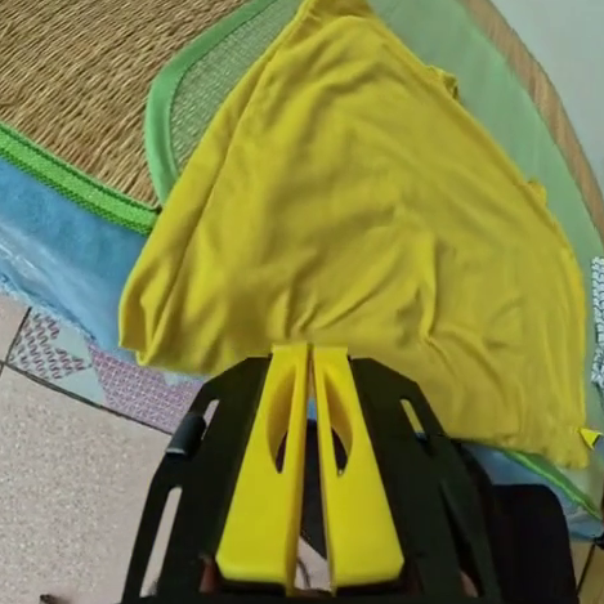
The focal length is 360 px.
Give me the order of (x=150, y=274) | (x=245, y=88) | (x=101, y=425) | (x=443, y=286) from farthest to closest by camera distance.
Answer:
1. (x=101, y=425)
2. (x=443, y=286)
3. (x=245, y=88)
4. (x=150, y=274)

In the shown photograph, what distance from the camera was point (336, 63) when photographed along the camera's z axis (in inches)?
11.95

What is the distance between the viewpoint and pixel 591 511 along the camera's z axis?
0.65 metres

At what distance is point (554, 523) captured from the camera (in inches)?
16.09

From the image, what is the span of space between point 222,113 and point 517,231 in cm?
43.2

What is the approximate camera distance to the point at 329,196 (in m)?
0.26

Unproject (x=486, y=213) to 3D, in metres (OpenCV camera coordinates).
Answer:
(0.226, -0.117, 0.413)

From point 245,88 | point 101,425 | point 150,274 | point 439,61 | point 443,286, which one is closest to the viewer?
point 150,274

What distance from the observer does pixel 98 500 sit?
64.4 cm

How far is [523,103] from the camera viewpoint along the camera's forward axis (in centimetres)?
66.9

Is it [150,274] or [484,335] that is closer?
[150,274]

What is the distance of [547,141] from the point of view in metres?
0.72

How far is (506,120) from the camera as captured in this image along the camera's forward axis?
1.903 ft

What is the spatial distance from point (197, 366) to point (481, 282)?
31.6cm

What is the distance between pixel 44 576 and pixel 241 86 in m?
0.97

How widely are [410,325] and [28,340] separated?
2.425ft

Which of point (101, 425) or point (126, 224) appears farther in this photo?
point (101, 425)

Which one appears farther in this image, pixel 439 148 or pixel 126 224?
pixel 439 148

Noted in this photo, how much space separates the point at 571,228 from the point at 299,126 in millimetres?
784

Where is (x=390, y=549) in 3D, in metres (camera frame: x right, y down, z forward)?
(0.017, 0.047, 0.057)

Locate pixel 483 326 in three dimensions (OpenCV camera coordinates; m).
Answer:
(0.195, 0.022, 0.361)

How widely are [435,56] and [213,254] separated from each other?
1.673 feet

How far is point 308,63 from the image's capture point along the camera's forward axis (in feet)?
0.93
